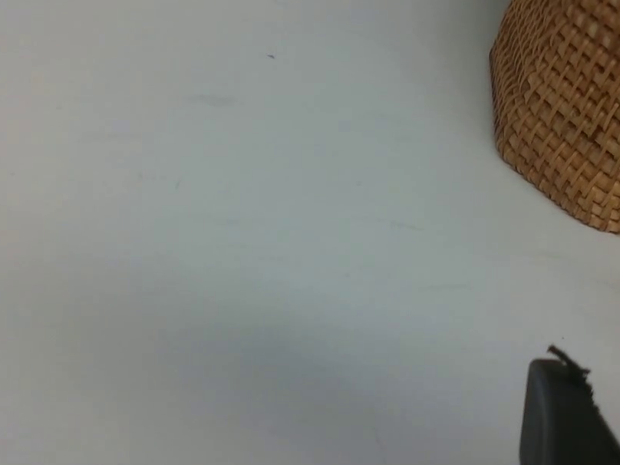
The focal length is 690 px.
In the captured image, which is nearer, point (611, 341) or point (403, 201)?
point (611, 341)

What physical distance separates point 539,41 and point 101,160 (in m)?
0.196

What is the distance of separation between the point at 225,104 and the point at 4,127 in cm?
9.0

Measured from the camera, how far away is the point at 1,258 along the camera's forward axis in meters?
0.237

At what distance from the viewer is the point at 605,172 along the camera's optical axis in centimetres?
29.0

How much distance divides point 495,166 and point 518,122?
0.076ft

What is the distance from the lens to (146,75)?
320 millimetres

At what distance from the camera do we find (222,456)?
0.667ft

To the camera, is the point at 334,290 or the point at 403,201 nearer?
the point at 334,290

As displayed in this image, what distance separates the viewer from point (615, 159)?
0.287 m

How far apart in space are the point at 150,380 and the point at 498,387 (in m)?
0.116

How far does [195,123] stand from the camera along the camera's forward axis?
30.4cm

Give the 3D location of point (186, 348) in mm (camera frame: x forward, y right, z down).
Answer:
(226, -39, 37)

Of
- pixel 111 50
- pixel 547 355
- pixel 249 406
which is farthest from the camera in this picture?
pixel 111 50

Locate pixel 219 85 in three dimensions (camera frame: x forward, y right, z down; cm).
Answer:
(32.5, -4.1, -6.8)

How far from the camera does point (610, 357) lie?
0.257m

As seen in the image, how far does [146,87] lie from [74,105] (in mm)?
32

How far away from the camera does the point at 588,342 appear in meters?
0.260

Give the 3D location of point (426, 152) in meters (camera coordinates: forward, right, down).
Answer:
(0.322, 0.055, -0.038)

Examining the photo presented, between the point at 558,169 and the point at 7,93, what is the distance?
0.776 feet

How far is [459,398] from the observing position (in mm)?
231

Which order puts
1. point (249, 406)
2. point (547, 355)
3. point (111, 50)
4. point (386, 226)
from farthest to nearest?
1. point (111, 50)
2. point (386, 226)
3. point (547, 355)
4. point (249, 406)

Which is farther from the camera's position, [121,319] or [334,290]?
[334,290]
